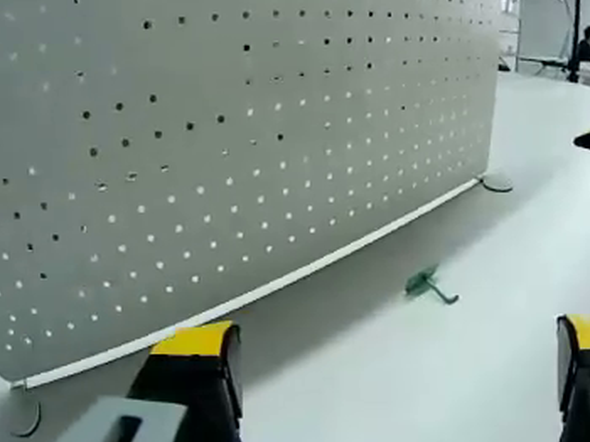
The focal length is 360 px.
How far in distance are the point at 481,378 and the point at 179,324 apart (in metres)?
0.266

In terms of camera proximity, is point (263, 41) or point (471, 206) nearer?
point (263, 41)

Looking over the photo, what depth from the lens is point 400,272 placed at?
0.366m

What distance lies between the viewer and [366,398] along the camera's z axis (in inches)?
9.68

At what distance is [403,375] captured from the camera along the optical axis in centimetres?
25.8

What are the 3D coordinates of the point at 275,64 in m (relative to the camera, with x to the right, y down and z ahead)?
(-0.020, -0.123, 0.269)

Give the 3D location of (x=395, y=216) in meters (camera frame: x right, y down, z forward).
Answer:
(0.124, -0.004, 0.431)

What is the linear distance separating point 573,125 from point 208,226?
3.185 feet

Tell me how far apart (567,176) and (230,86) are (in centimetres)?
58.2

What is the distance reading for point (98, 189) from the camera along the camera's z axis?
23.7 centimetres

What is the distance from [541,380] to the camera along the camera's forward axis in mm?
215

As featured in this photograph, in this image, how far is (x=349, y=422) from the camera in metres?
0.231

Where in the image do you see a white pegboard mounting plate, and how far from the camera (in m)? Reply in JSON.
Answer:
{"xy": [206, 85], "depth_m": 0.249}

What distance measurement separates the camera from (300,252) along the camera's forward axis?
36.8 cm

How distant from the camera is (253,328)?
0.325 m

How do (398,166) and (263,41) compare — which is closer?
(263,41)

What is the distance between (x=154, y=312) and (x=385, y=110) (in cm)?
30.6
